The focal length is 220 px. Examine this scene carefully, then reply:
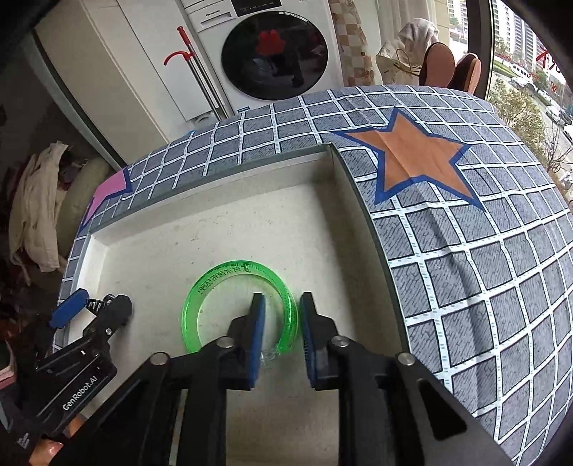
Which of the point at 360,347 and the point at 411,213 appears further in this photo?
the point at 411,213

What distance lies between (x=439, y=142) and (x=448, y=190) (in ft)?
0.232

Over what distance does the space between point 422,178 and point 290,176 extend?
0.373 ft

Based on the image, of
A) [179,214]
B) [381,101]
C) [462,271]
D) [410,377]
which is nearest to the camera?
[410,377]

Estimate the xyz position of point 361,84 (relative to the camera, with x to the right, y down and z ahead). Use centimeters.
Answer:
(44.3, -87.9, 91.4)

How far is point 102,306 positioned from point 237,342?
0.503ft

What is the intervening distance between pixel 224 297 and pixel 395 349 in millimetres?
111

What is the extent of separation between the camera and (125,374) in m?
0.130

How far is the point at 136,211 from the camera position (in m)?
0.183

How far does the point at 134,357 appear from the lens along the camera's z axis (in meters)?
0.137

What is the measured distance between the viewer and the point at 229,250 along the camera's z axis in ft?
0.537

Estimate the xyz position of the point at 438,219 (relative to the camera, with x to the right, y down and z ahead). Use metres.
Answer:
(0.117, -0.019, 0.133)

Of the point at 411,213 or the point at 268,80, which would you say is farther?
the point at 268,80

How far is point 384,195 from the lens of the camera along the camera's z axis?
155mm

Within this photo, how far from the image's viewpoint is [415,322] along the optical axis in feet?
0.354

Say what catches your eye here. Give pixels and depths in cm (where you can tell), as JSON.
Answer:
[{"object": "grey checked cloth", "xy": [484, 269]}, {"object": "clear green bangle", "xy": [240, 305]}, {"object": "box", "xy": [337, 169], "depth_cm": 15.0}, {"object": "orange star", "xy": [415, 158], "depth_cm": 16.6}]

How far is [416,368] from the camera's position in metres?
0.058

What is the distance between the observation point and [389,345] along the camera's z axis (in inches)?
3.70
